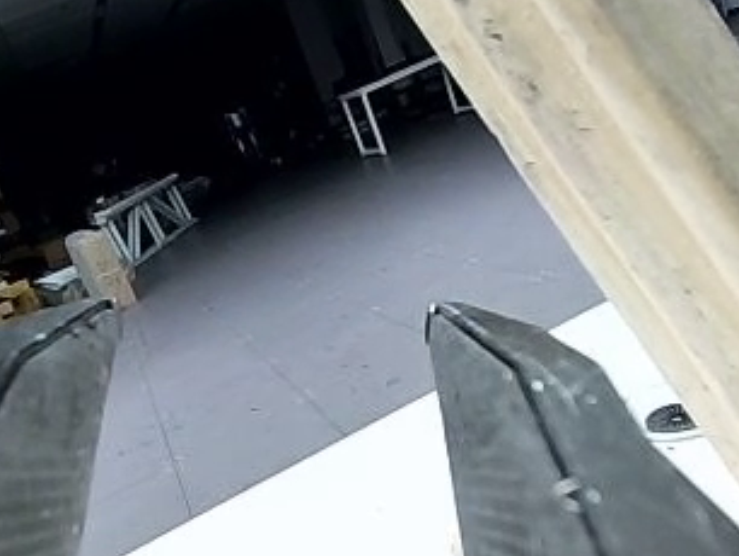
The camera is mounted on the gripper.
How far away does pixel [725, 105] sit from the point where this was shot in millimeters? around 100 mm
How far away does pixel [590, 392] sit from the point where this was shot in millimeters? around 74 mm
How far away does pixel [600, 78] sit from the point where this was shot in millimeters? around 97 mm
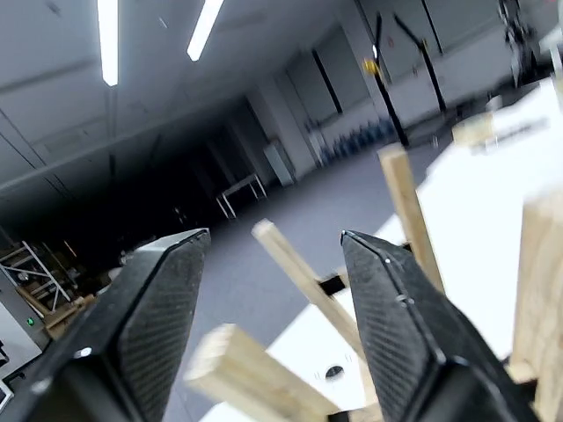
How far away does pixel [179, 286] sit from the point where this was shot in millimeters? around 75 mm
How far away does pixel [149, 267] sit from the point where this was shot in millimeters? around 66 mm
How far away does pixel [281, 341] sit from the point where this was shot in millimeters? around 487 mm
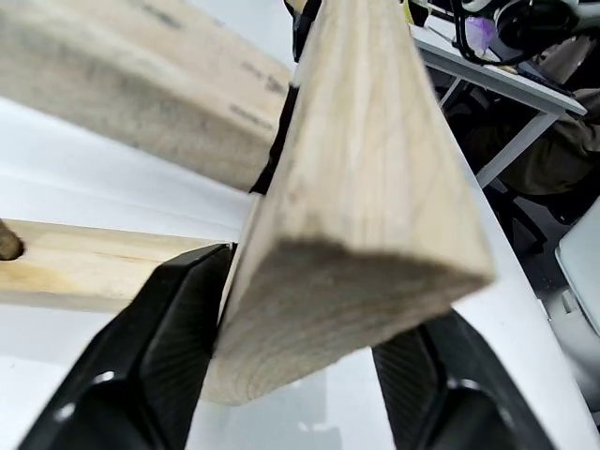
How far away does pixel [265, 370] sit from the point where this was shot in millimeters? around 86 mm
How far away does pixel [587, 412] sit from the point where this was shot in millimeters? around 225 mm
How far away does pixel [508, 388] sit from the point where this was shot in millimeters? around 56 mm
